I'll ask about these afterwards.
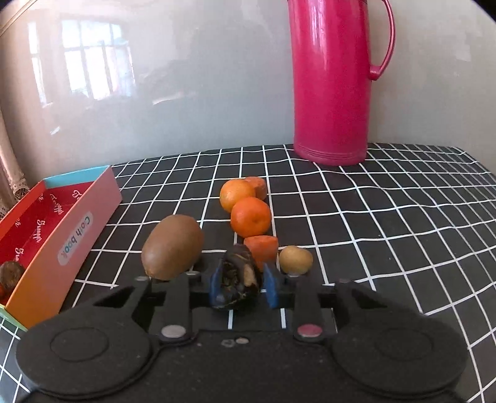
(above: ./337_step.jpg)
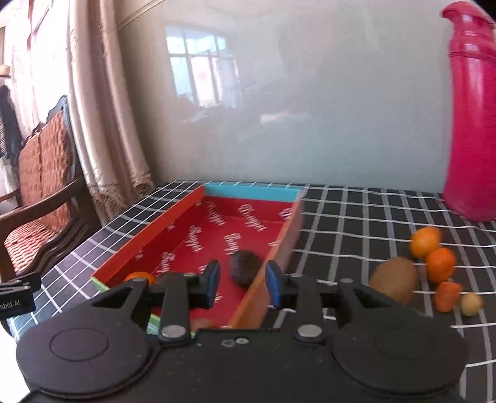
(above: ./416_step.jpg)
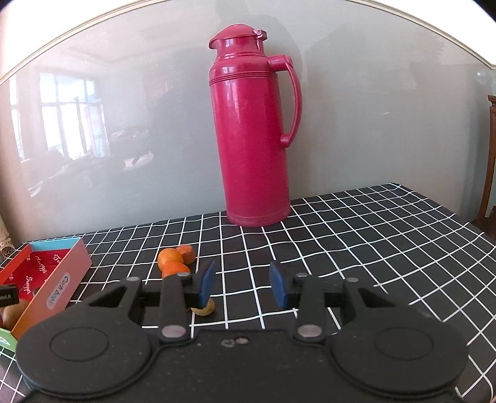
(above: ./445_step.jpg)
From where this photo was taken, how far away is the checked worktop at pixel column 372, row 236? 34.6 cm.
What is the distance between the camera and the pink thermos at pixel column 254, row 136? 37.9 cm.
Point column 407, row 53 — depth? 42.1 cm.
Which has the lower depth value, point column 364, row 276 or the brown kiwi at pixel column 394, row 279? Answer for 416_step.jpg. The brown kiwi at pixel column 394, row 279.
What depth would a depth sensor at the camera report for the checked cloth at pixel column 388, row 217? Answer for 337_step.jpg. 22.7 cm.
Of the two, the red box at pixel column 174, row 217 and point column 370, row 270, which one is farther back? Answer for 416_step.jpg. The red box at pixel column 174, row 217.
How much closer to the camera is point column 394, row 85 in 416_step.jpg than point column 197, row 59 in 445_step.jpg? 10.1 cm.
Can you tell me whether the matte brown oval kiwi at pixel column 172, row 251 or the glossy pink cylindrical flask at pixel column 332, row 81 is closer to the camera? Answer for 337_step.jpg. The matte brown oval kiwi.
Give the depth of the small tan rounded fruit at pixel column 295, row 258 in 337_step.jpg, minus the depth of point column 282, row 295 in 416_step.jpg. 8.2 cm.
